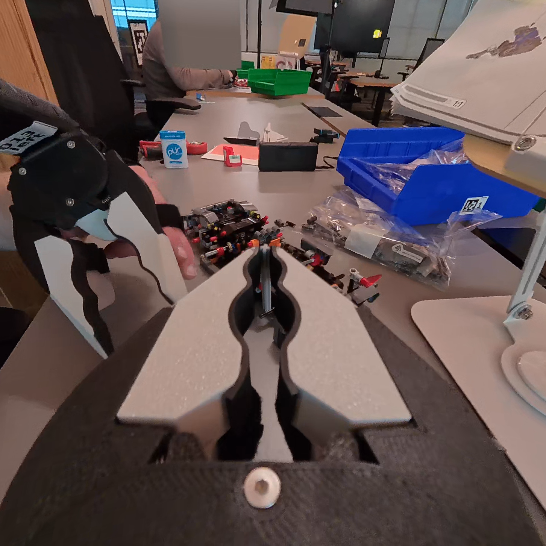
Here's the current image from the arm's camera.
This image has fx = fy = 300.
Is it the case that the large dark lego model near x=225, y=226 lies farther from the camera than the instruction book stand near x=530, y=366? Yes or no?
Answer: yes
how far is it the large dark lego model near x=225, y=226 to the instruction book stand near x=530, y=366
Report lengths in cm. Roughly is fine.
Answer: 34
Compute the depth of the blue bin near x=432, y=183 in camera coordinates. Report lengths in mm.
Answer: 444
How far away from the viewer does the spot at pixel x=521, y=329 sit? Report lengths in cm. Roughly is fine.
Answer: 31
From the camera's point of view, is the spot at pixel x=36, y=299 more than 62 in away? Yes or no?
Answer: no
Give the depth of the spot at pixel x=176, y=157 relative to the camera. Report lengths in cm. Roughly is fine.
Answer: 66
